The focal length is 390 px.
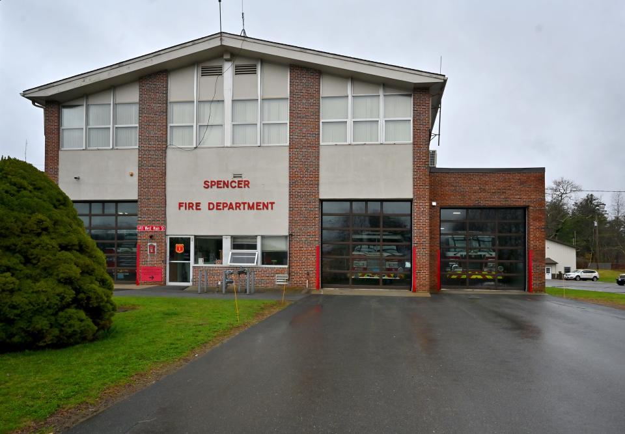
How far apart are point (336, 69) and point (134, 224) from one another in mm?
10616

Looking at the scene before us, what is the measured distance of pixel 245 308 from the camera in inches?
418

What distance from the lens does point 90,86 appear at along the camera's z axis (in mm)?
16562

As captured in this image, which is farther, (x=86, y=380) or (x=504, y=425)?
(x=86, y=380)

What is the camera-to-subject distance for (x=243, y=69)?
1644cm

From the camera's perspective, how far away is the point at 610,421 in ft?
13.1

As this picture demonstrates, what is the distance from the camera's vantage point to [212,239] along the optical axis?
1620 centimetres

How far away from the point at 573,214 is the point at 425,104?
58.7 meters

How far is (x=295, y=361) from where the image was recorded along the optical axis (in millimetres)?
5977

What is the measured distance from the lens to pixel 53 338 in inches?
237

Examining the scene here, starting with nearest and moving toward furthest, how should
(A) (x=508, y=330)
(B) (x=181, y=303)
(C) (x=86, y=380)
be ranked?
(C) (x=86, y=380), (A) (x=508, y=330), (B) (x=181, y=303)

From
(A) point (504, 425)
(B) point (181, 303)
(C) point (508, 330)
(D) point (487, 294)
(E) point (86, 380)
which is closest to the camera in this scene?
(A) point (504, 425)

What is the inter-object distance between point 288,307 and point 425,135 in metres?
8.71

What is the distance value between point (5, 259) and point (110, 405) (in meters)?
3.40

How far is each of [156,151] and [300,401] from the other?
1447 cm

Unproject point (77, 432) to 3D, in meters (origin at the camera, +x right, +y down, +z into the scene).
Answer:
(-2.19, 2.01, 3.68)

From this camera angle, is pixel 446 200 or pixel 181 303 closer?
pixel 181 303

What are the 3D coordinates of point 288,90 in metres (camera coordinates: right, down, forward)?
(-0.97, -5.17, 16.09)

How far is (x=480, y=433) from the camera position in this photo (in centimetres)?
372

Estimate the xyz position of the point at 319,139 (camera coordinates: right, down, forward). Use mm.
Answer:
(273, -3098, 15734)

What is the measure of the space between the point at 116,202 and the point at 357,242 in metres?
10.5

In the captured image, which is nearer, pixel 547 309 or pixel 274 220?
pixel 547 309

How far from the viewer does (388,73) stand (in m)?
15.1
